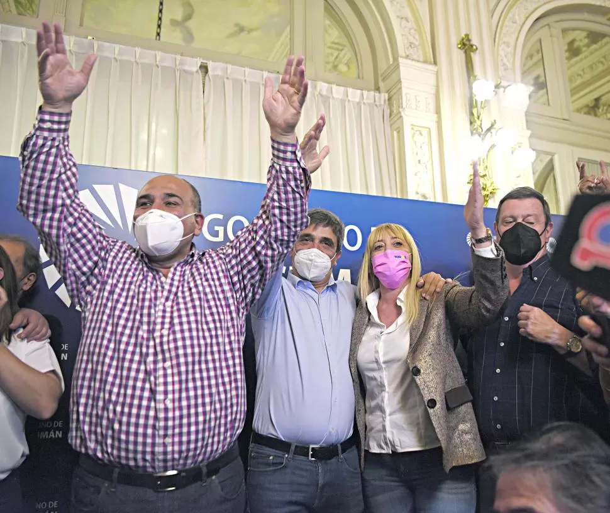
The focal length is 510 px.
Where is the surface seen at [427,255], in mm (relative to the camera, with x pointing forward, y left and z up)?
(2566, -617, 5)

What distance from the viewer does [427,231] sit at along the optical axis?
102 inches

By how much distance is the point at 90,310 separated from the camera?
1.45 m

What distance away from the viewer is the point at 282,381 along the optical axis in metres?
1.70

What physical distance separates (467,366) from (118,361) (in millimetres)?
1213

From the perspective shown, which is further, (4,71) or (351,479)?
(4,71)

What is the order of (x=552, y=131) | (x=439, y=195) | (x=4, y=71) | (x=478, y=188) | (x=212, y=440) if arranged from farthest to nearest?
(x=552, y=131) → (x=439, y=195) → (x=4, y=71) → (x=478, y=188) → (x=212, y=440)

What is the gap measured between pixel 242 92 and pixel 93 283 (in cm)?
344

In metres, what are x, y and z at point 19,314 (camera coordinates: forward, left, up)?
(1.71, 0.96, -0.20)

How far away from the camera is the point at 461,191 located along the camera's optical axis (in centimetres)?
463

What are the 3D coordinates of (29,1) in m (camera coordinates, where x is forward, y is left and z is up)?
(4.24, 2.30, 2.13)

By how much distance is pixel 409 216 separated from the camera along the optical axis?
102 inches

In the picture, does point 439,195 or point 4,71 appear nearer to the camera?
point 4,71

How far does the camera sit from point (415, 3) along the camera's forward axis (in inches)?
200

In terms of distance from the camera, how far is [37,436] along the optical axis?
1.87m

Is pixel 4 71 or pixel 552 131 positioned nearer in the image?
pixel 4 71

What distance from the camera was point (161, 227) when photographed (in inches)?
58.6

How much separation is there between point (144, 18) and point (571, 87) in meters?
4.87

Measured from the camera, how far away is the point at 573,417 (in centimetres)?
156

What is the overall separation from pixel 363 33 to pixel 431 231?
3472 mm

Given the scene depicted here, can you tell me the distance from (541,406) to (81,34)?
4406mm

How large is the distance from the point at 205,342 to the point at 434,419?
0.76 metres

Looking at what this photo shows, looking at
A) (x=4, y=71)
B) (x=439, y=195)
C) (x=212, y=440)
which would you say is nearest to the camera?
(x=212, y=440)
